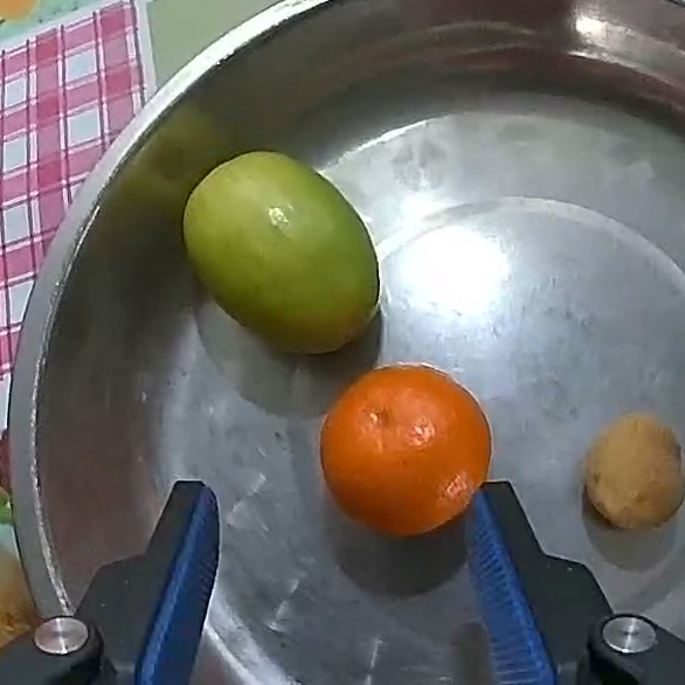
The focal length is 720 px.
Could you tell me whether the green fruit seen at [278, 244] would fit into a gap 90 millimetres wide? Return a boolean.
true
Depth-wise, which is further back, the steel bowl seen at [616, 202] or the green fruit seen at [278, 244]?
steel bowl
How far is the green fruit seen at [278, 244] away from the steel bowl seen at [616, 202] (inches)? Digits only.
3.7
